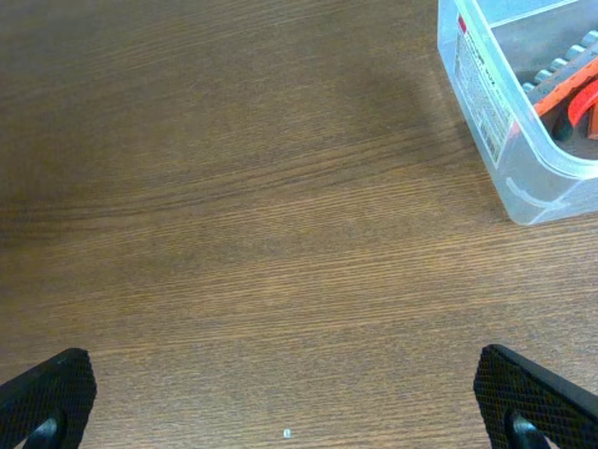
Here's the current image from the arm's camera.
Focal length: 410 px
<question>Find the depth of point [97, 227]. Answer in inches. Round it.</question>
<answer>13 inches</answer>
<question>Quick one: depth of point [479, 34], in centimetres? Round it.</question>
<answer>21 centimetres</answer>
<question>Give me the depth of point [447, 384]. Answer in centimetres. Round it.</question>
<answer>24 centimetres</answer>
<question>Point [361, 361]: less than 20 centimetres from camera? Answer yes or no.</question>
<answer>no</answer>
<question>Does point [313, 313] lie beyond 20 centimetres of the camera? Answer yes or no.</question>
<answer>yes</answer>
